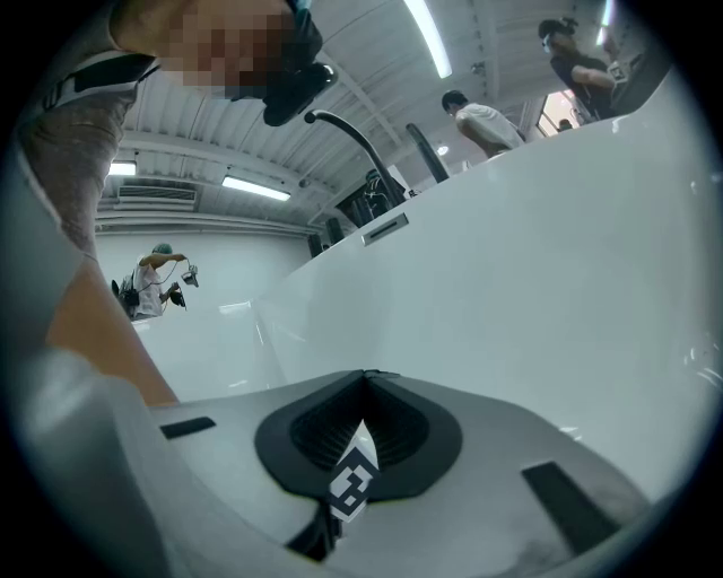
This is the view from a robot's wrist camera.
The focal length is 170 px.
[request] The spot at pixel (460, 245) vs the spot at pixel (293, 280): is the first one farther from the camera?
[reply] no
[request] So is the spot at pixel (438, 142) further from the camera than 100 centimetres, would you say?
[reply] yes
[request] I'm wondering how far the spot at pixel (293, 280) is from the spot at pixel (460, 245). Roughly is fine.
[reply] My estimate is 49 centimetres.
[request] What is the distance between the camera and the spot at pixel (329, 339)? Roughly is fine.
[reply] Around 45 centimetres.
